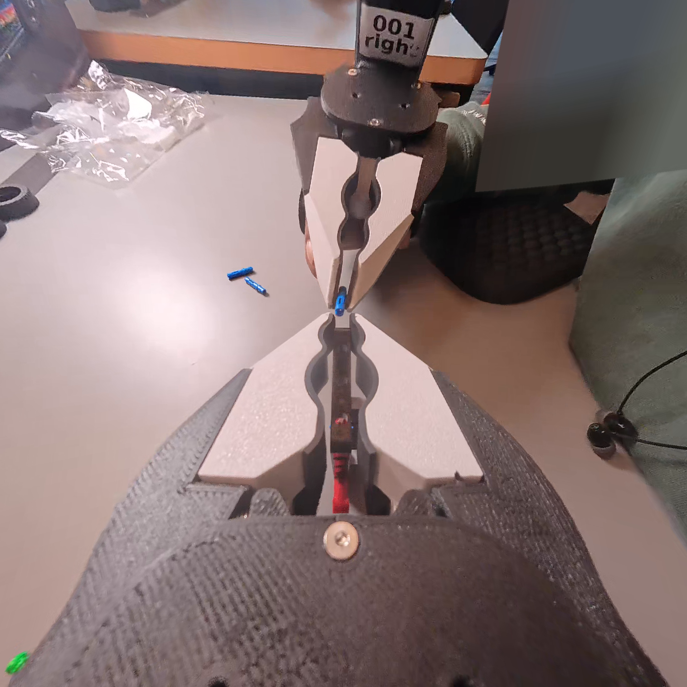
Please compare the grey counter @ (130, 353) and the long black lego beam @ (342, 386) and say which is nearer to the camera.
the long black lego beam
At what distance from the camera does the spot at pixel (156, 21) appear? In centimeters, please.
48.7 centimeters
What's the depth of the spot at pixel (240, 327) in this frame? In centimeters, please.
23.6 centimeters
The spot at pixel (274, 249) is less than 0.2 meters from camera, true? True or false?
false
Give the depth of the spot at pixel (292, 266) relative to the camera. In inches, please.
11.0 inches
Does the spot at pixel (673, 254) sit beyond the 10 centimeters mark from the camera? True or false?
true
